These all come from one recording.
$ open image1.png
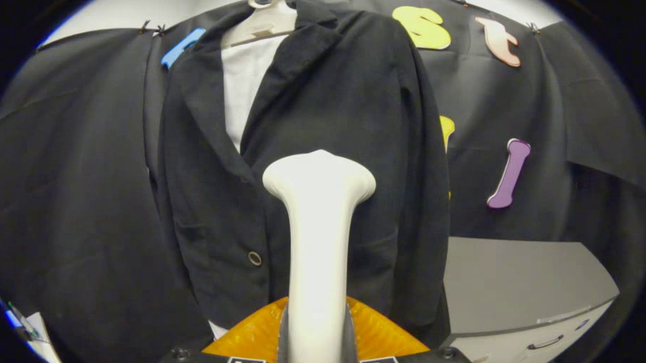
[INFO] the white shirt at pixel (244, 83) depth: 271 millimetres
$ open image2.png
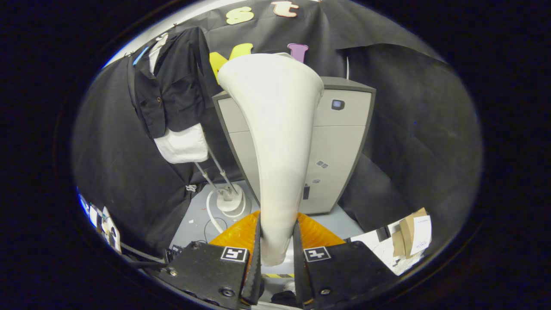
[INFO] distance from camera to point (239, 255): 55 millimetres
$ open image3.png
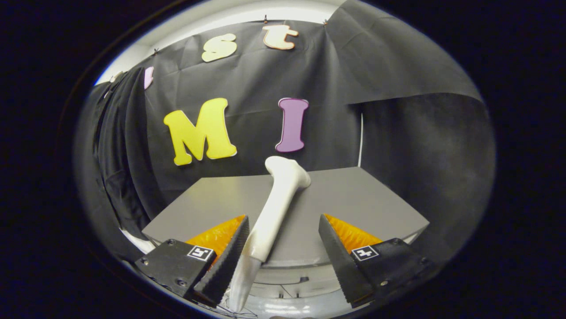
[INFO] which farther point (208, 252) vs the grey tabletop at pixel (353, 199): the grey tabletop at pixel (353, 199)
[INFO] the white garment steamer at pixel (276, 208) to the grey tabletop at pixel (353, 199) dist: 145 millimetres
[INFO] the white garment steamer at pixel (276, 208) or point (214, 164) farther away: point (214, 164)
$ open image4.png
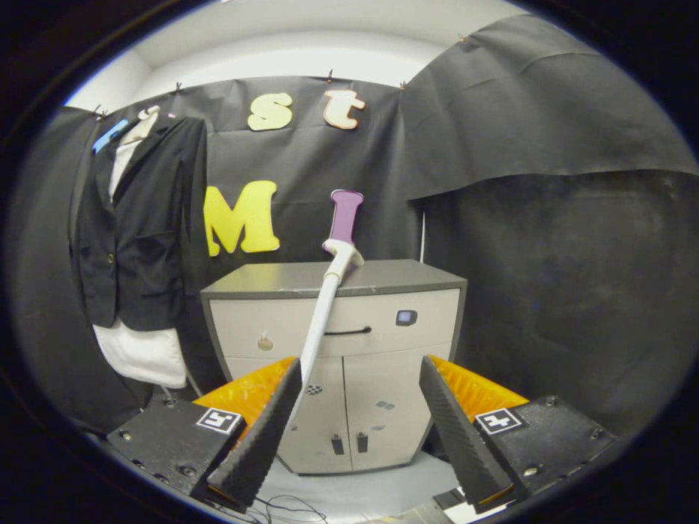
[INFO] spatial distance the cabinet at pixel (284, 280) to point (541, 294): 618 millimetres
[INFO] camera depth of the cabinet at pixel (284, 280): 476 millimetres
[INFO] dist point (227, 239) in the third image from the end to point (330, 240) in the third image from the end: 76 millimetres
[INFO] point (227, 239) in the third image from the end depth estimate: 80 millimetres
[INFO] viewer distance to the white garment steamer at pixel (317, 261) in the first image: 122 millimetres
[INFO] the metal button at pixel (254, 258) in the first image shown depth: 279 millimetres
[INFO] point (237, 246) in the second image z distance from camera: 72 millimetres
